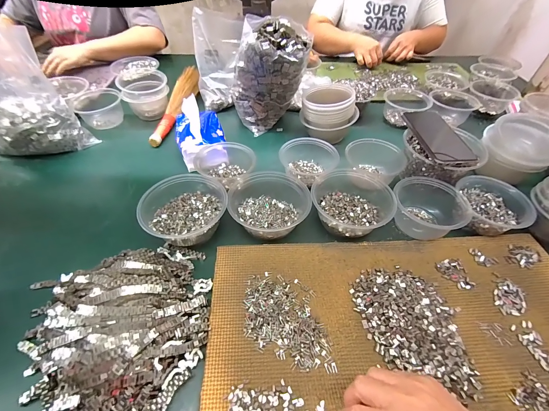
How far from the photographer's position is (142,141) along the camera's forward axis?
2.051 feet

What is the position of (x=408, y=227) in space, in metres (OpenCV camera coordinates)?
(0.238, 0.040, 0.459)

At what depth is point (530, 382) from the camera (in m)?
0.294

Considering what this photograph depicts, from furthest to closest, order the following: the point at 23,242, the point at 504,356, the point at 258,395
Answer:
1. the point at 23,242
2. the point at 504,356
3. the point at 258,395

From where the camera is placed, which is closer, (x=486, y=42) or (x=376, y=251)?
(x=376, y=251)

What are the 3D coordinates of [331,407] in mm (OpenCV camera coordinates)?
(61, 220, 278)

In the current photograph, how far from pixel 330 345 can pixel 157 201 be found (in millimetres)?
334

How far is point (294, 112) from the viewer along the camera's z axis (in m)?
0.707

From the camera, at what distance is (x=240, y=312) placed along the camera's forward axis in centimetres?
34.5

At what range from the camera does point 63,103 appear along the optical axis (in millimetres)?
562

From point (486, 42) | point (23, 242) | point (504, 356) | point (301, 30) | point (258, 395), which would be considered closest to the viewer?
point (258, 395)

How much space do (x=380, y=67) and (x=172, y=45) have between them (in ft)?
4.129

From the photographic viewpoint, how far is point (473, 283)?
37.8cm

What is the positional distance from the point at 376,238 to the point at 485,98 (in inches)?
22.94

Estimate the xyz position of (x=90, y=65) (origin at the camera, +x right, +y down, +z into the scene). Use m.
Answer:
(-0.594, -0.452, 0.829)

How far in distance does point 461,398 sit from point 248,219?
345 mm

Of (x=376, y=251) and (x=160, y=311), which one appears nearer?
(x=160, y=311)

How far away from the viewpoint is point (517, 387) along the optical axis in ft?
0.955

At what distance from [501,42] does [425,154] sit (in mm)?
1027

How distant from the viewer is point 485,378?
297mm

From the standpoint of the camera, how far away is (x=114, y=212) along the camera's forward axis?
48.3 centimetres

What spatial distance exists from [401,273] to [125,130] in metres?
0.694

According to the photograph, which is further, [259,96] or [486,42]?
[486,42]
